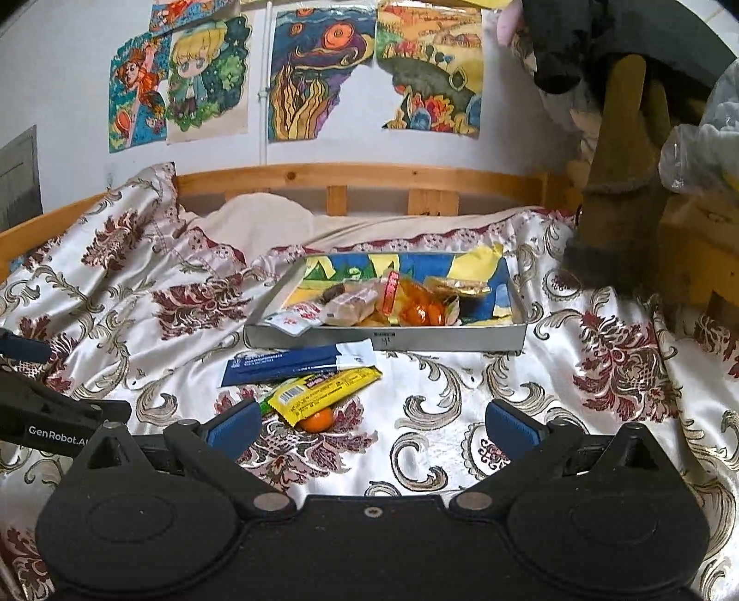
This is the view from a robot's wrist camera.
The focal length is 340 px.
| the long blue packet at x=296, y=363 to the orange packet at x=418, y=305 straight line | 6.7 in |
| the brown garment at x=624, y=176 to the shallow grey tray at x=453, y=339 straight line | 12.3 in |
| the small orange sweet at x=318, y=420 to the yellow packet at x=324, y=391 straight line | 1.1 in |
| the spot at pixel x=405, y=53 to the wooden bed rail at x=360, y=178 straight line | 13.3 in |
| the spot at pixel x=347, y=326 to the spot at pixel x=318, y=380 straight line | 3.7 in |
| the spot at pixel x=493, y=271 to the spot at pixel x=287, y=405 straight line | 15.2 in |
